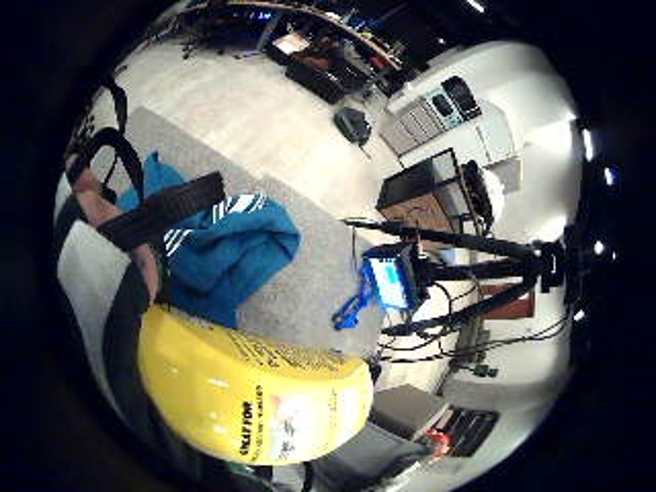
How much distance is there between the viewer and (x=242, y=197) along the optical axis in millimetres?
160

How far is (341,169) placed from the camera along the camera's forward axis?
1114 mm

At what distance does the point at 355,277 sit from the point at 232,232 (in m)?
0.252

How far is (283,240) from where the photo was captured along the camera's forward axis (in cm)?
22.2

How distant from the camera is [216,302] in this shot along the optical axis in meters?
0.125

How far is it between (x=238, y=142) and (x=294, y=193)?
2.681 feet

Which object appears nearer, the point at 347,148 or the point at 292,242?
the point at 292,242

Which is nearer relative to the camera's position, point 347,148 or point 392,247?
point 392,247

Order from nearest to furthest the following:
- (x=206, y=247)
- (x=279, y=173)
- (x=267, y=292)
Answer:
1. (x=206, y=247)
2. (x=267, y=292)
3. (x=279, y=173)

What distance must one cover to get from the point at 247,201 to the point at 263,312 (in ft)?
0.525

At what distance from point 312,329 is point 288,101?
1472 millimetres

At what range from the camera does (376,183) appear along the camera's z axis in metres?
1.312

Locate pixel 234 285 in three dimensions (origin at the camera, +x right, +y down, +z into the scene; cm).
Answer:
(-12.1, 6.0, 16.6)

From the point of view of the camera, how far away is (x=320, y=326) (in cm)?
25.2

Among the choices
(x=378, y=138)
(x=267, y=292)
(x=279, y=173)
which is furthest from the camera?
(x=378, y=138)

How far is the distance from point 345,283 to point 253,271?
0.179 metres

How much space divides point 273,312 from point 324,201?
0.845 meters

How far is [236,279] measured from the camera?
168 millimetres

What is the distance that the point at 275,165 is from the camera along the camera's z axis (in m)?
0.833

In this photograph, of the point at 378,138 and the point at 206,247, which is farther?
the point at 378,138

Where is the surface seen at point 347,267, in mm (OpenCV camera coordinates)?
(29, 62, 309)

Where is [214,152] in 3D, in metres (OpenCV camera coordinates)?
(-0.196, -0.140, 0.193)

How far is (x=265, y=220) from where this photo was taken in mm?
162
